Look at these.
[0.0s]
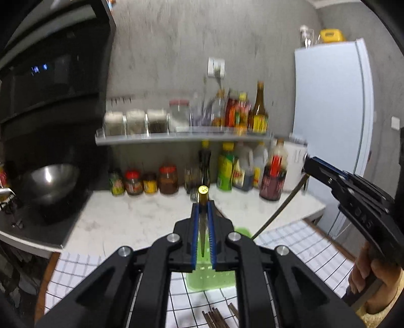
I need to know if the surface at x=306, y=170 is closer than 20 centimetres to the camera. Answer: Yes
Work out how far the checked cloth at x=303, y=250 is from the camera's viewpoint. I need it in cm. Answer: About 38.4 centimetres
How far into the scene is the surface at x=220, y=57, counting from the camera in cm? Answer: About 62.9 centimetres
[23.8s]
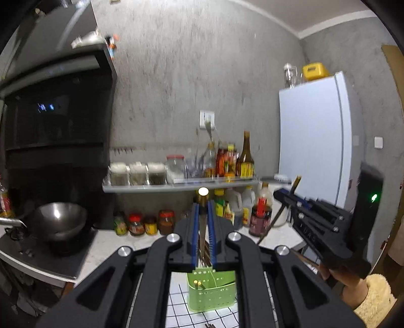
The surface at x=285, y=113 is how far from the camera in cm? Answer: About 92.8 centimetres
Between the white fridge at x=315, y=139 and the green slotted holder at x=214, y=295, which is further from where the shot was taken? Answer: The white fridge
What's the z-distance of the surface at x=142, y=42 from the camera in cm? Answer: About 63.4 centimetres
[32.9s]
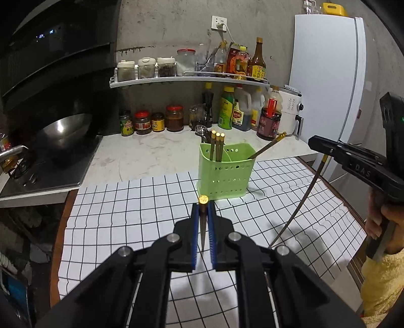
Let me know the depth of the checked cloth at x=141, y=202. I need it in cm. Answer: About 39.6 centimetres
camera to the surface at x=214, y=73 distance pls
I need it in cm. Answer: About 62.0 centimetres
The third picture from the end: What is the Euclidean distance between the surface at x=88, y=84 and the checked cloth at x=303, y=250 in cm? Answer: About 104.0 centimetres
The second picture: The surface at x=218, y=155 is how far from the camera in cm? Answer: About 83.8 centimetres
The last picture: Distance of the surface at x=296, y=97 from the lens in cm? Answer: About 69.7 centimetres
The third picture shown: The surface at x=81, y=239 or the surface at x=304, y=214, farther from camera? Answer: The surface at x=304, y=214
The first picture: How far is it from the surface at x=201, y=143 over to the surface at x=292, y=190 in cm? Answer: About 57.0 centimetres
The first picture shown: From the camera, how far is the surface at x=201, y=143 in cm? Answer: About 75.0 centimetres
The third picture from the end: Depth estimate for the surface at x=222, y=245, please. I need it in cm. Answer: About 7.5 centimetres
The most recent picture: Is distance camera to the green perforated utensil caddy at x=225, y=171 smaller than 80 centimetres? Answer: Yes
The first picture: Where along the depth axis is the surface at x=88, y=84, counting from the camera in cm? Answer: About 45.8 centimetres
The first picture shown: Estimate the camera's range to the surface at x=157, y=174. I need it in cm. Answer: About 74.7 centimetres
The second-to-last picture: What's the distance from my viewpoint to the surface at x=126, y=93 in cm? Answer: About 67.3 centimetres
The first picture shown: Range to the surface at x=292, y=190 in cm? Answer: About 76.7 centimetres
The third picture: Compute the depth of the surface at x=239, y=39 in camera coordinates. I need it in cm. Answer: About 62.5 centimetres
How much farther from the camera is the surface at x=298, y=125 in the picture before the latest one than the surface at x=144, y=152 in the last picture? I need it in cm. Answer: 21.9 centimetres
